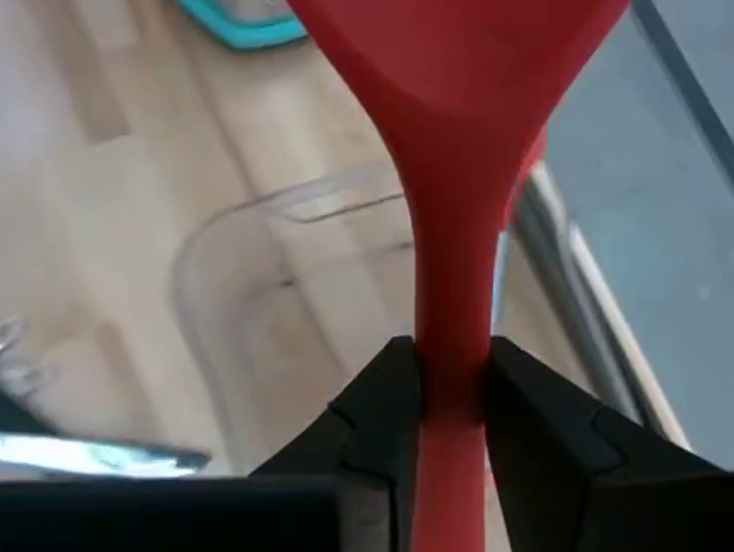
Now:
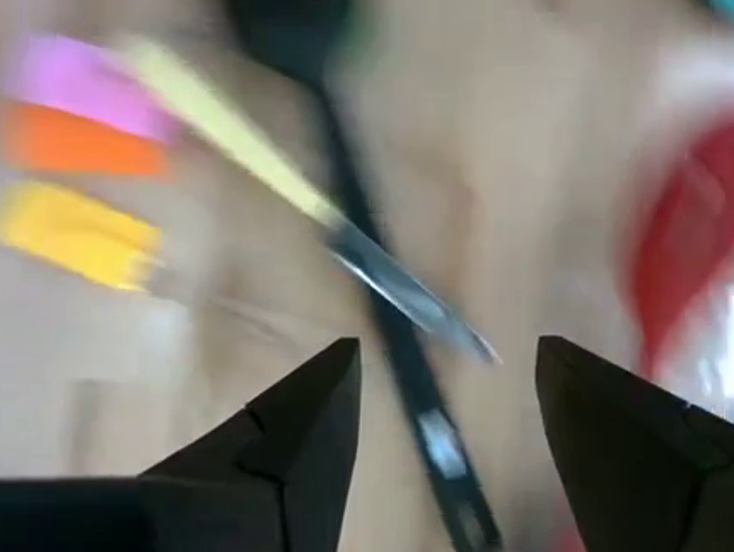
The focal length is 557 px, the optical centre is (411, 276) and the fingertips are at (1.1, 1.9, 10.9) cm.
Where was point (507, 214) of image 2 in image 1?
[147, 324]
